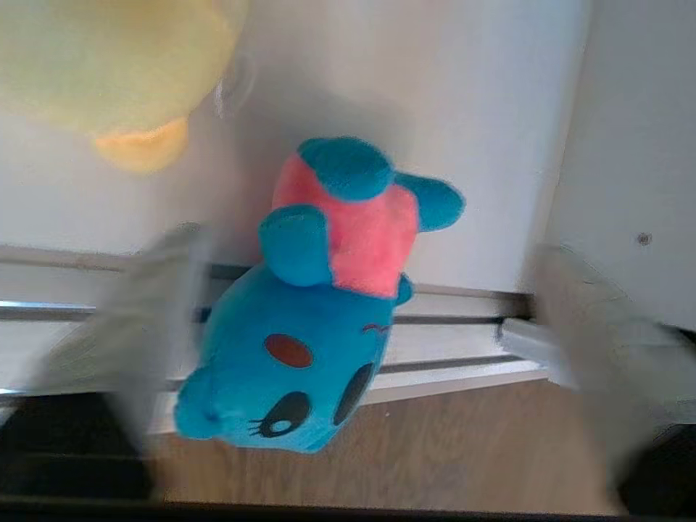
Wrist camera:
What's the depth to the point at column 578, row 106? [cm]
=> 46.6cm
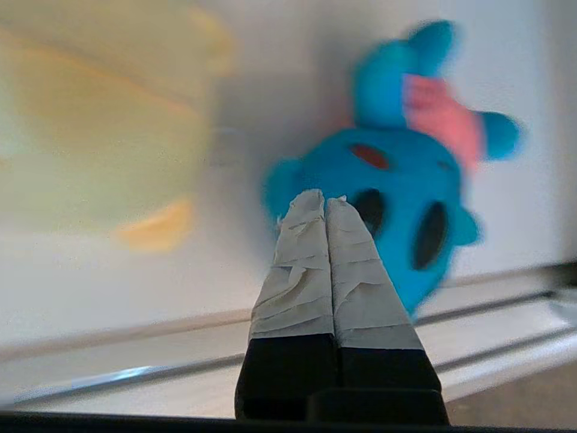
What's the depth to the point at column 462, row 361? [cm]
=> 33.4cm
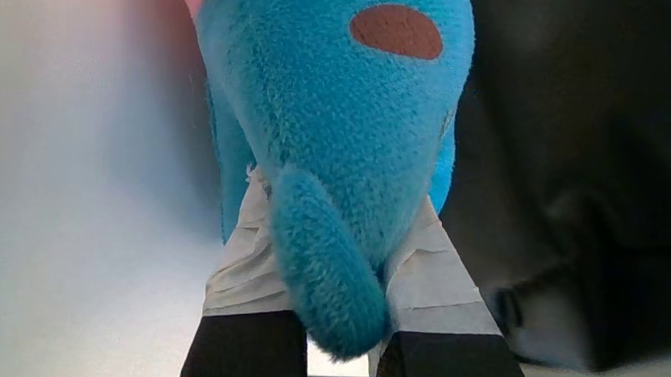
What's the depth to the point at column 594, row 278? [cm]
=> 27.9cm
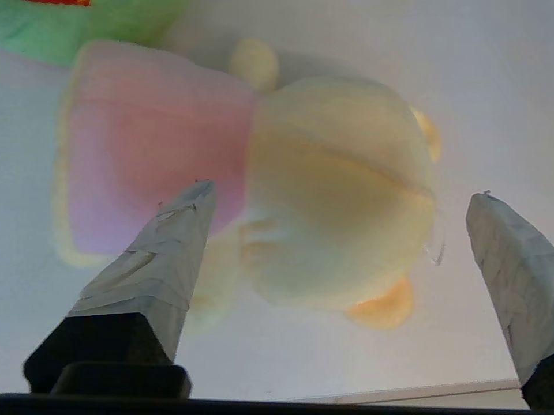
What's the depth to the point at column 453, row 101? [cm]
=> 27.1cm
